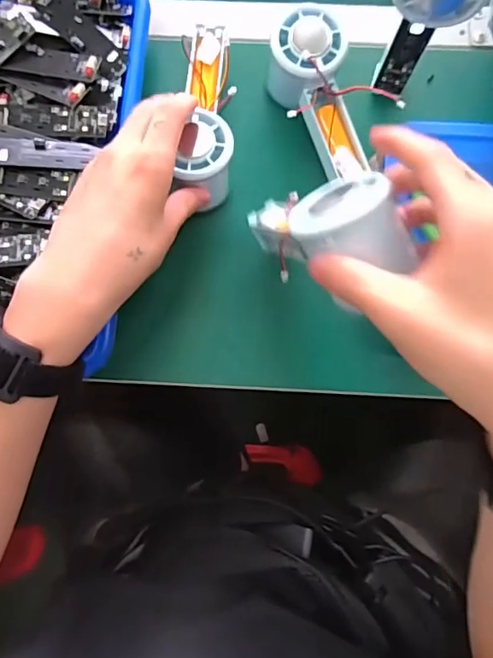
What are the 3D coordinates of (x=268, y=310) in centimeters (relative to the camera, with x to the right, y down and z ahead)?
(1.6, -1.7, 39.3)

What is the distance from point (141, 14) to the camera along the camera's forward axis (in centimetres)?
38.7

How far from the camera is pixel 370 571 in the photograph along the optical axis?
1.373 ft

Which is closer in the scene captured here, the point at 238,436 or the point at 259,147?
the point at 259,147

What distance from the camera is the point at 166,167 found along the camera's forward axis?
0.978 ft

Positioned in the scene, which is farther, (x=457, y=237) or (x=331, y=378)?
(x=331, y=378)

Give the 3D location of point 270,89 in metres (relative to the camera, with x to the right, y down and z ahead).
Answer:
(0.019, -0.206, 0.411)

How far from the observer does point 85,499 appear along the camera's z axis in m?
0.512

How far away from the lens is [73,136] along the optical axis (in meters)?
0.368

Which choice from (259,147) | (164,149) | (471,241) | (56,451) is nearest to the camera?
(471,241)

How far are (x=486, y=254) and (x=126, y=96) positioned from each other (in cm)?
30.0

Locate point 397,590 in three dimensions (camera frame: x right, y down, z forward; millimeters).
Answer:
(118, 205, 419)

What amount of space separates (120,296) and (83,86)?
7.13 inches

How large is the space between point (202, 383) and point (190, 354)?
25 millimetres

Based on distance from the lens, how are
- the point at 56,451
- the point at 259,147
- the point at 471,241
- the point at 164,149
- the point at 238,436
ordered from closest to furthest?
the point at 471,241, the point at 164,149, the point at 259,147, the point at 56,451, the point at 238,436

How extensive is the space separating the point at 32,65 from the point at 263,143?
0.634 ft

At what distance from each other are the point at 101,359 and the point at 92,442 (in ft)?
0.726

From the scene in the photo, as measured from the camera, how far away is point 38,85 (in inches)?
14.18

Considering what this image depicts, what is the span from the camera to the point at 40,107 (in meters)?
0.366

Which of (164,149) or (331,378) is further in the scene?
(331,378)

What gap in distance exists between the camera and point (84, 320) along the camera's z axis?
0.280 m

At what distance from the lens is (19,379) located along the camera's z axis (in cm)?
27.4

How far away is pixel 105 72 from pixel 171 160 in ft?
0.460
